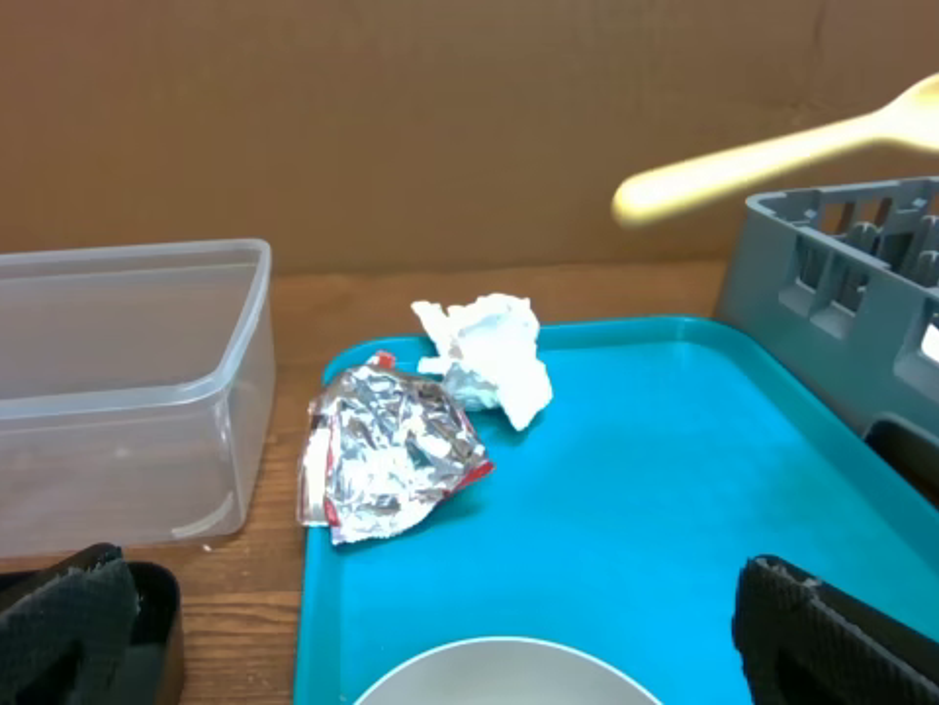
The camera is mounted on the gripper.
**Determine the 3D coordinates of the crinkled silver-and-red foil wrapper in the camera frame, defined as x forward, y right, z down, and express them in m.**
(0.319, -0.023, 0.052)

